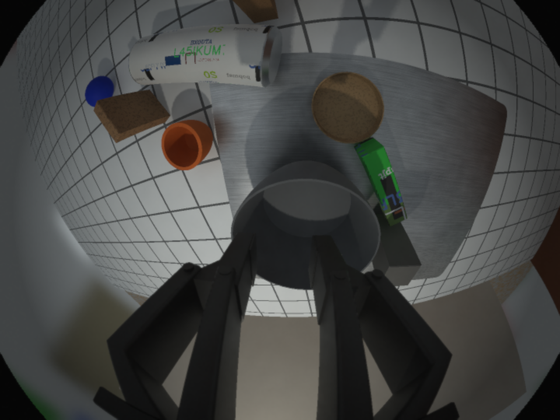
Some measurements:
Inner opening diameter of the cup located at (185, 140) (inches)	1.6 inches
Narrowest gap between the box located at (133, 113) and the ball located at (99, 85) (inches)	2.1 inches
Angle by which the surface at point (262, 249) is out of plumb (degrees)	10 deg
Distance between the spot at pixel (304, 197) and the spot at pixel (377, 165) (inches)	3.5 inches
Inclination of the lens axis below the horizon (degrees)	55 deg
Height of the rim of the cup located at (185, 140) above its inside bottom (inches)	1.3 inches
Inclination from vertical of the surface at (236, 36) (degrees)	68 deg
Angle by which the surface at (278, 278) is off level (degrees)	86 deg
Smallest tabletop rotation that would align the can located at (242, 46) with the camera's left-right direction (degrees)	10 deg
